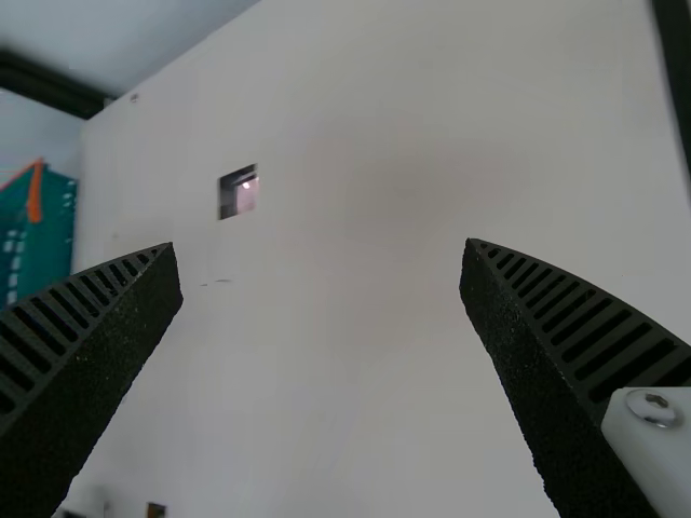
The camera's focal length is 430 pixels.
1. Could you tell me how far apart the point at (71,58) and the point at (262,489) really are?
Somewhere around 0.667 m.
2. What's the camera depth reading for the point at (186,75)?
About 0.558 m.
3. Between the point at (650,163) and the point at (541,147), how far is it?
I get 0.065 m.
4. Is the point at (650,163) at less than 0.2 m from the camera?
Nope
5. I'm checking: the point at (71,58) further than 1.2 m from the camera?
Nope
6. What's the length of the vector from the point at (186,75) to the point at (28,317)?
I'd say 0.564 m.
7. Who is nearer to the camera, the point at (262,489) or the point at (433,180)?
Going with the point at (433,180).
